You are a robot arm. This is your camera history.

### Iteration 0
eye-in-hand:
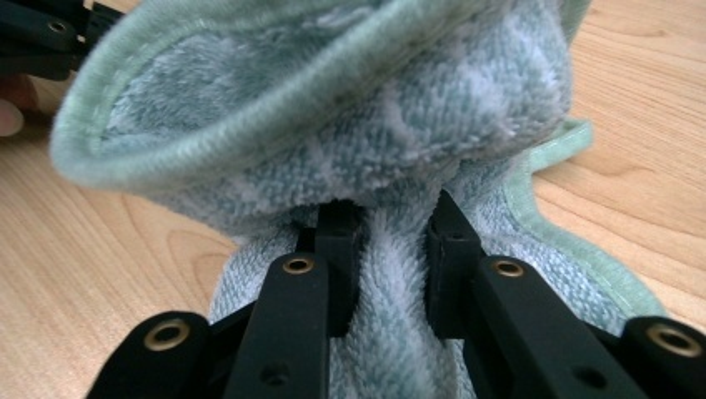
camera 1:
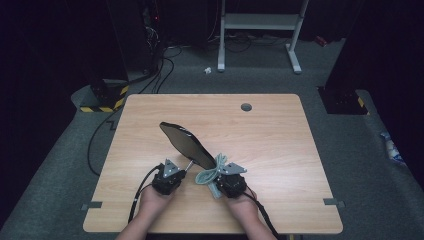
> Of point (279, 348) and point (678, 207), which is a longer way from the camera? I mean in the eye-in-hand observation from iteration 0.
point (678, 207)

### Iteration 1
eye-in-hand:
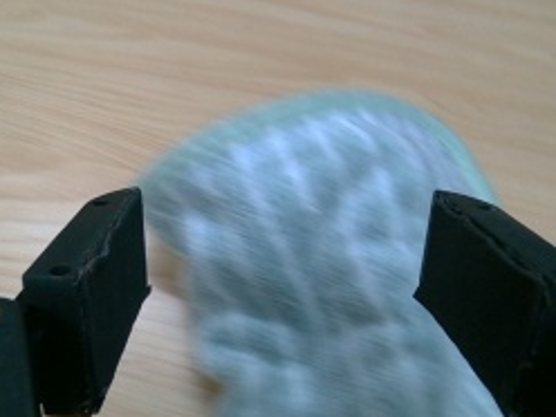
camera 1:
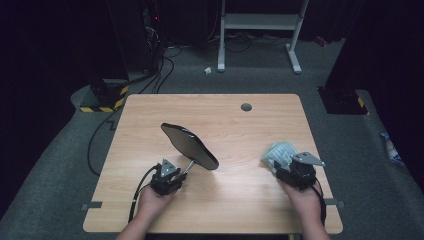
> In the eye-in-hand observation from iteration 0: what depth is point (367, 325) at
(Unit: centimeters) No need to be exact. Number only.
8
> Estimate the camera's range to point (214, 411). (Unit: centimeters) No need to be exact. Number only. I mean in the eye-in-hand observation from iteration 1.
16
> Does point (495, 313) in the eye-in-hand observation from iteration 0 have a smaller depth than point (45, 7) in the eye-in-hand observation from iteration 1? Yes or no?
Yes.
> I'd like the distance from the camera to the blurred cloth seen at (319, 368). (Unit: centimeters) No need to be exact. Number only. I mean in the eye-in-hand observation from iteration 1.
16
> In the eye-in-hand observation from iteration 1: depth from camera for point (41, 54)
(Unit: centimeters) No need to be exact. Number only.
25
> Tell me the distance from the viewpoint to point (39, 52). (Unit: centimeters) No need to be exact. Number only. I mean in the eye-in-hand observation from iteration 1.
25
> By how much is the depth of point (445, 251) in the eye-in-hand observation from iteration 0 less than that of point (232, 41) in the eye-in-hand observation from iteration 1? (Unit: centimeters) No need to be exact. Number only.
20
